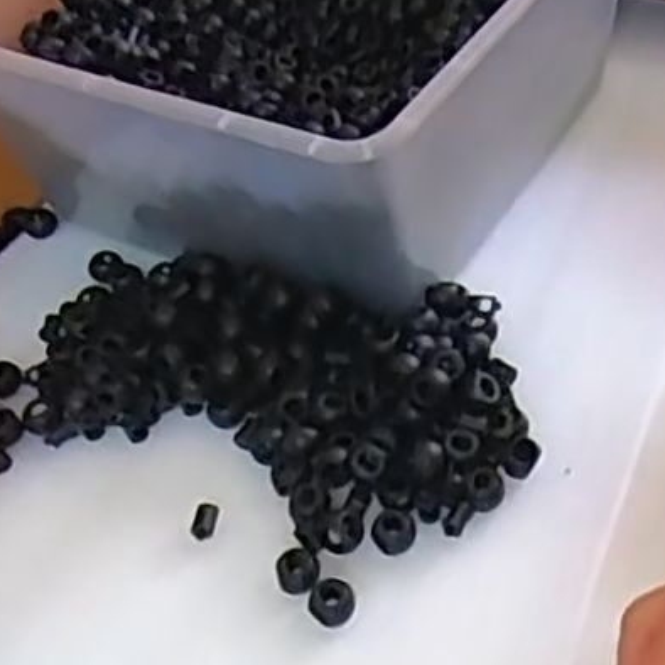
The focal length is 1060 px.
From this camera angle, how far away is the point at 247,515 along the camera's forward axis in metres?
0.469

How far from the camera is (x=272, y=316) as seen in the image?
51.1 cm

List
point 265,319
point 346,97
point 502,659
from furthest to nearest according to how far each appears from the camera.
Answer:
1. point 346,97
2. point 265,319
3. point 502,659

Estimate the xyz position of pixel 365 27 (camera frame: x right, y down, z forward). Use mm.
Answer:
(20, -187, 638)

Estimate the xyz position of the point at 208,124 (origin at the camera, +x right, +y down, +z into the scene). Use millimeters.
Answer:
(-50, -86, 437)

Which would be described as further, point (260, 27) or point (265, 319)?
point (260, 27)

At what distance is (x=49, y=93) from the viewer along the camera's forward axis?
490 mm

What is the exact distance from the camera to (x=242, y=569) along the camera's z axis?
0.451m

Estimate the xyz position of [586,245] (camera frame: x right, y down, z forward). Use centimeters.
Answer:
(13.1, -4.5, 53.6)

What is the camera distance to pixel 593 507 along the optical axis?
44.6cm

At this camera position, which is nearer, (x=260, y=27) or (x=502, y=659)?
(x=502, y=659)

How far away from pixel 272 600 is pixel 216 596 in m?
0.024

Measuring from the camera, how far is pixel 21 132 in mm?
564

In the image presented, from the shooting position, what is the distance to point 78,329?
0.550 m

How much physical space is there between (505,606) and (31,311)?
301 millimetres

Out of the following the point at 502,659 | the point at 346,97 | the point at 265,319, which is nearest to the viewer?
the point at 502,659

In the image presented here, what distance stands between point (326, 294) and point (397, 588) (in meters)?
0.134

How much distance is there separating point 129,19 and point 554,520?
0.361m

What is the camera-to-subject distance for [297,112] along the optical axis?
0.580m

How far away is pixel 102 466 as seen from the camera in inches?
19.91

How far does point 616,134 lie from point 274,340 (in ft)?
0.836

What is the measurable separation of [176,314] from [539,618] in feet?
0.733
